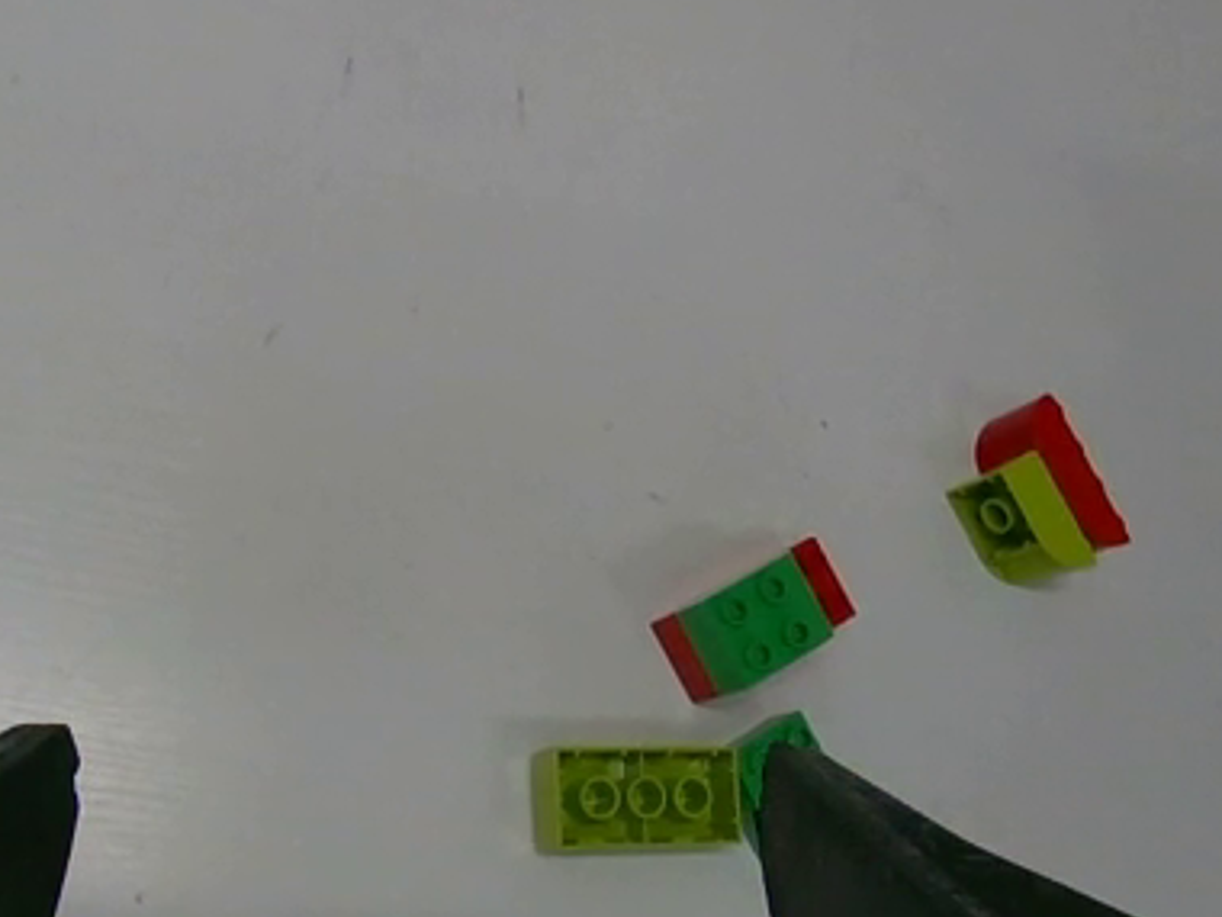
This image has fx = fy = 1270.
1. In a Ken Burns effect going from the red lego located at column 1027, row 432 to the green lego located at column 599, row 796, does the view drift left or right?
left
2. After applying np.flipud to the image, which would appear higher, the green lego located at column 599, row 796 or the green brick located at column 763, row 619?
the green lego
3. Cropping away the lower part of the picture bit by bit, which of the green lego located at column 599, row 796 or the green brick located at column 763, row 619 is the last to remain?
the green brick
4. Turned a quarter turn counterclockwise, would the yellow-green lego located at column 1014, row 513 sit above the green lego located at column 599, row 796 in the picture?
yes
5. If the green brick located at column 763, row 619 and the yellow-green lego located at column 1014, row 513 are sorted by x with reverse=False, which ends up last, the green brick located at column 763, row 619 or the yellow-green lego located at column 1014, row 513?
the yellow-green lego
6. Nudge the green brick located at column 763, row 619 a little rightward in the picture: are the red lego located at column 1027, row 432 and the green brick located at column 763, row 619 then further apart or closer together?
closer together
